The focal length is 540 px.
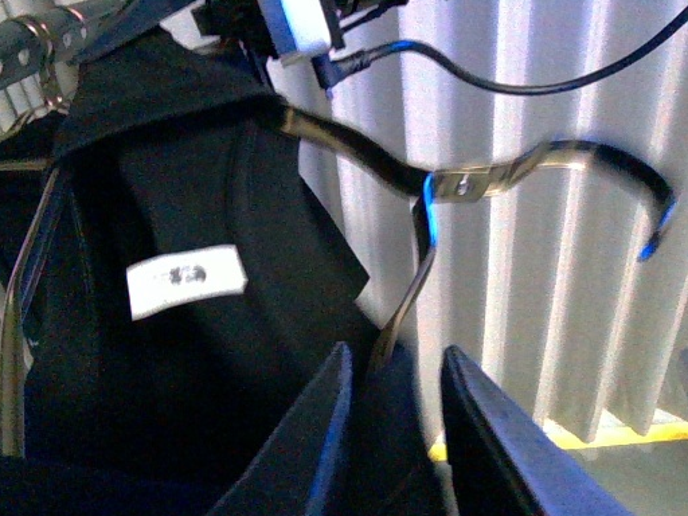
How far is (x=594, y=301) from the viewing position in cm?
119.5

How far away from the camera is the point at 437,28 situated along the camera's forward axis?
2.759 feet

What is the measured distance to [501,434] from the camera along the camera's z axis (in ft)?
0.24

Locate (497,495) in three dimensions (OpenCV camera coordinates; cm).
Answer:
(2.1, 3.2, 7.3)

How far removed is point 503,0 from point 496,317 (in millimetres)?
682

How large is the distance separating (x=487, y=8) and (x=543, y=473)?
890 mm

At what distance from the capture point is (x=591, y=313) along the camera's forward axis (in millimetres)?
1217

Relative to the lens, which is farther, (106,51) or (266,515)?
(106,51)

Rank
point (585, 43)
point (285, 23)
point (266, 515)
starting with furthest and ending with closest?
point (585, 43)
point (285, 23)
point (266, 515)

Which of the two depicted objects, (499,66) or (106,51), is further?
(499,66)

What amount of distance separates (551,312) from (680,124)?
47.1 centimetres

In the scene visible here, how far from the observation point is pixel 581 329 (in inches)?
49.24

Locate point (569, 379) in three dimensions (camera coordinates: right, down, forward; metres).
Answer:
(0.569, 0.308, 1.354)

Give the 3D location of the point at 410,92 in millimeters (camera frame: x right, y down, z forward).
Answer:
(109, -274, 886)

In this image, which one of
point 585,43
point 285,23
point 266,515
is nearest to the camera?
point 266,515

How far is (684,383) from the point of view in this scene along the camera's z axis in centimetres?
54.3

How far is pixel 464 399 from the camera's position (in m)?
0.08

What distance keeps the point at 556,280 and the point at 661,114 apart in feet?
1.25

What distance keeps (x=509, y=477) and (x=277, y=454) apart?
3.0cm

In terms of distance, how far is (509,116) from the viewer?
903mm

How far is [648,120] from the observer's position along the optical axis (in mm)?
939
